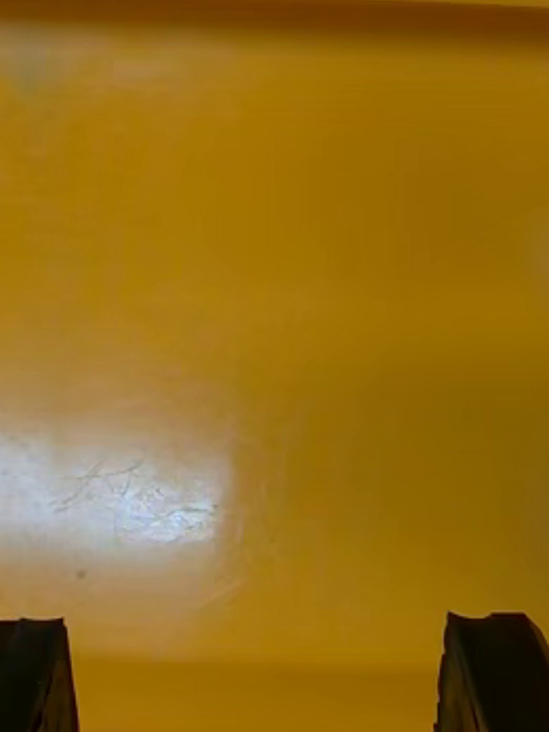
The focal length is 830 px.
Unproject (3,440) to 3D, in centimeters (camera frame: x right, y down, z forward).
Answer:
(-8.6, 2.3, 26.7)

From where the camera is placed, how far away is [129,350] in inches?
9.89

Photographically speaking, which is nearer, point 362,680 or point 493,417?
point 493,417

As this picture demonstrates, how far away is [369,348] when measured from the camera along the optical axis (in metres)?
0.250

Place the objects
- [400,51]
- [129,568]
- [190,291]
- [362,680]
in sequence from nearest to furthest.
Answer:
[400,51], [190,291], [129,568], [362,680]

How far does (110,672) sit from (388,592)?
4.09 inches

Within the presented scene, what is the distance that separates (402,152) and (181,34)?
6.8cm

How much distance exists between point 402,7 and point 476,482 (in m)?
0.165

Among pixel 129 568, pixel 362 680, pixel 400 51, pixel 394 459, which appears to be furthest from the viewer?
pixel 362 680

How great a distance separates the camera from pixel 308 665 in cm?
30.8

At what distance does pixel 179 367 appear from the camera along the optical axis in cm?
25.4

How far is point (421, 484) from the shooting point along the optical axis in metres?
0.273

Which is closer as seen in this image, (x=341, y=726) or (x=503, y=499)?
(x=503, y=499)

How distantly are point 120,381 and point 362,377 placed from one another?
0.074 meters

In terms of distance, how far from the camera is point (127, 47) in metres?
0.209

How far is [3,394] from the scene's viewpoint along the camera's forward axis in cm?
25.9

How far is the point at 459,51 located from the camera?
0.688ft

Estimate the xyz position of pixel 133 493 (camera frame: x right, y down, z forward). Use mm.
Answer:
(-46, 40, 276)

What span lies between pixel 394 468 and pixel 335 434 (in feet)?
0.074

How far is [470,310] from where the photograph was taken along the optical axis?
0.244 metres

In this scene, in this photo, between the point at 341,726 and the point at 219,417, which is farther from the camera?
the point at 341,726

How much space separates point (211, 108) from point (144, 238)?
1.68 inches

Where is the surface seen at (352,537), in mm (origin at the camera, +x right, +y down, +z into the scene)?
(26, 55, 283)
